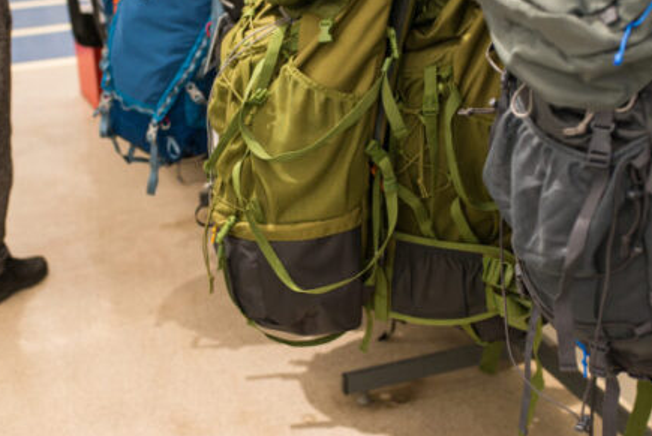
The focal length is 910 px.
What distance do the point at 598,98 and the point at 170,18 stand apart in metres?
1.61

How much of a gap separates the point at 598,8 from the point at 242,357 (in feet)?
5.92

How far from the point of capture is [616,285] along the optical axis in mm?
1456

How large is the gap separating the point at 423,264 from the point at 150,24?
3.83 feet

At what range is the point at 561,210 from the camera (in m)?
1.42

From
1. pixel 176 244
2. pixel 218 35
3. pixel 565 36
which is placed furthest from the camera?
pixel 176 244

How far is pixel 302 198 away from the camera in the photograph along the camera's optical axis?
74.0 inches

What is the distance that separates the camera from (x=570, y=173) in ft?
4.60

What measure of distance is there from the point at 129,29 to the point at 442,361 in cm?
133

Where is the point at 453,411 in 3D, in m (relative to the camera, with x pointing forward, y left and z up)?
(2.56, -0.35, -0.53)

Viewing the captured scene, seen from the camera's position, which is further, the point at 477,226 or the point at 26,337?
the point at 26,337

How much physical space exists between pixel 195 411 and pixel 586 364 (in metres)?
1.32

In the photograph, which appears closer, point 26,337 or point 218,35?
point 218,35

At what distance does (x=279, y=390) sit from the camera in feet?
8.69

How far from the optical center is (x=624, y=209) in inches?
55.3

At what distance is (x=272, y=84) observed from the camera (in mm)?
1824

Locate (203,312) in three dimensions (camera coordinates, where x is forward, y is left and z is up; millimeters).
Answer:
(3032, 408, -312)

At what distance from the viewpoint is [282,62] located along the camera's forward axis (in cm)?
183

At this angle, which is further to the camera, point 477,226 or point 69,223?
point 69,223

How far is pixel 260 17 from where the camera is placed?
1.94m

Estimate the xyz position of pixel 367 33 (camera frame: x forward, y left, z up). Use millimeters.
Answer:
(1772, -82, 360)

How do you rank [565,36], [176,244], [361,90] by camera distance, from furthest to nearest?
[176,244] → [361,90] → [565,36]

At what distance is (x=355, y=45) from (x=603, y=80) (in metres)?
0.59
